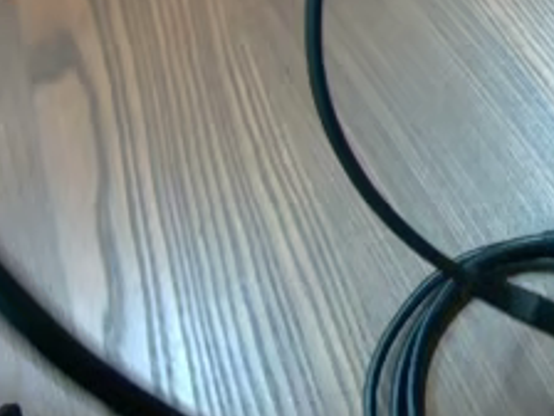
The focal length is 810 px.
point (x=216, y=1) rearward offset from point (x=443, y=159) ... 14 centimeters
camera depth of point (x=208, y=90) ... 48 centimeters
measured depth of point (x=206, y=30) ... 50 centimeters
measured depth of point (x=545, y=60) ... 36 centimeters
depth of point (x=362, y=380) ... 35 centimeters
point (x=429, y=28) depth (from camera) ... 41 centimeters
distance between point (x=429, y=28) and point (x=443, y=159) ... 8 centimeters
